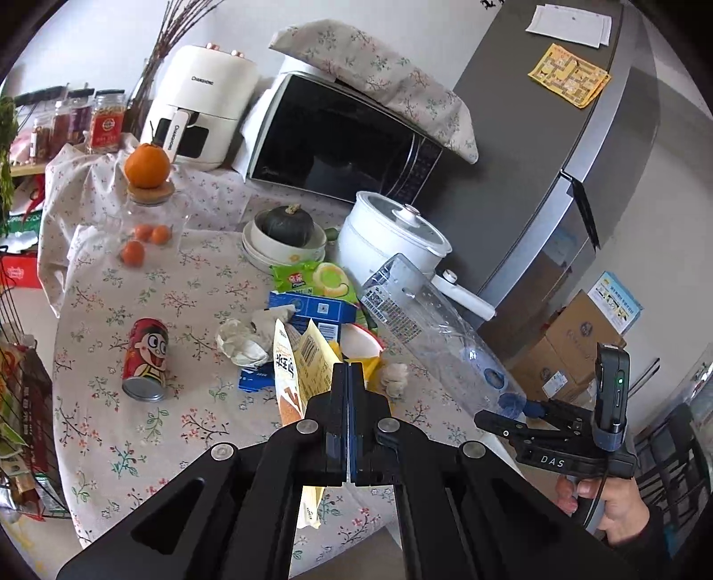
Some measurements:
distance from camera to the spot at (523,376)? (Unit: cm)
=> 115.1cm.
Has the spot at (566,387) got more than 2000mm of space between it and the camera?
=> No.
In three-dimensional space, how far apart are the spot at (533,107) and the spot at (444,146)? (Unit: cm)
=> 36.3cm.
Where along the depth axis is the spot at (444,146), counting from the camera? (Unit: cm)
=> 61.4cm.
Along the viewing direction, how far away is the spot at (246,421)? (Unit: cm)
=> 28.1cm.
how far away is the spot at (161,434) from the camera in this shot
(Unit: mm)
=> 215mm.
